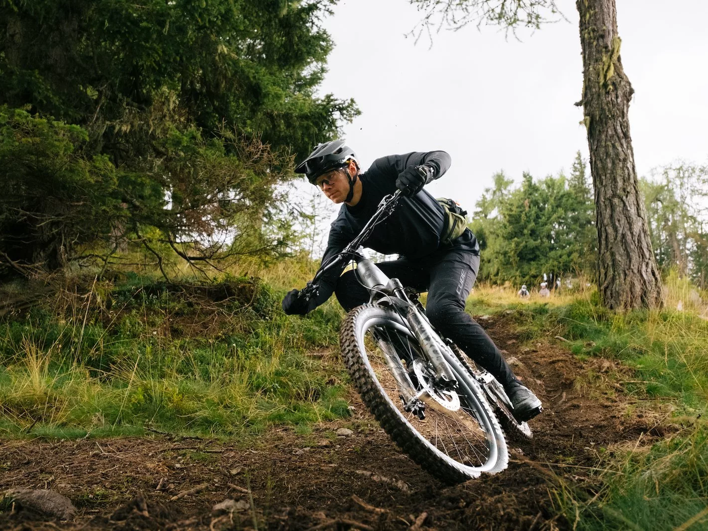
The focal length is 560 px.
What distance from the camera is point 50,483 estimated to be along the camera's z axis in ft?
9.78

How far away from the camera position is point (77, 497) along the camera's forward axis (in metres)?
2.76

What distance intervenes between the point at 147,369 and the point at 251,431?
5.70 ft

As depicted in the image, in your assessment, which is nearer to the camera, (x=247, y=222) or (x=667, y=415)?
(x=667, y=415)

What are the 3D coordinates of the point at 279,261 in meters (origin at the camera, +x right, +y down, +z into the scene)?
(-1.01, -0.05, 7.64)

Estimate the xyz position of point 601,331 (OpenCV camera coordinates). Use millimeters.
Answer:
(3010, 806, 6868)

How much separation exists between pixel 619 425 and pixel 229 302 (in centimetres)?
476

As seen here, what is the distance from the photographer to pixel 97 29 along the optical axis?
23.4 ft

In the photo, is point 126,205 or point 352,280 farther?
point 126,205

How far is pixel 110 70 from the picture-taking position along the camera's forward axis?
769 cm

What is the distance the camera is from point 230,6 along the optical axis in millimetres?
7315

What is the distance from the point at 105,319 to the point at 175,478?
385cm

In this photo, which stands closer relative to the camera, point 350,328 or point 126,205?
point 350,328

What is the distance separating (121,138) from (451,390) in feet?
21.4

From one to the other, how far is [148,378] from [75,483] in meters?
2.19

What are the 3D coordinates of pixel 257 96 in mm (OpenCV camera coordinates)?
(-1524, -2680, 8864)

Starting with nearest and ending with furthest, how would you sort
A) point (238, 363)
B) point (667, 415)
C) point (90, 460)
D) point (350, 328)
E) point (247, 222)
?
point (350, 328), point (90, 460), point (667, 415), point (238, 363), point (247, 222)

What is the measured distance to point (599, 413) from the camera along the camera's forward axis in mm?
4664

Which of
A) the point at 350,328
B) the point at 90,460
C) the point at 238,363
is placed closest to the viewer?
the point at 350,328

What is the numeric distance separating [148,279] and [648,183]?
145 feet

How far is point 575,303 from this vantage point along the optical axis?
776 cm

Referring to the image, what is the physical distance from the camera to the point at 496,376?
3.67 metres

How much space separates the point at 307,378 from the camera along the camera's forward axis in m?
5.55
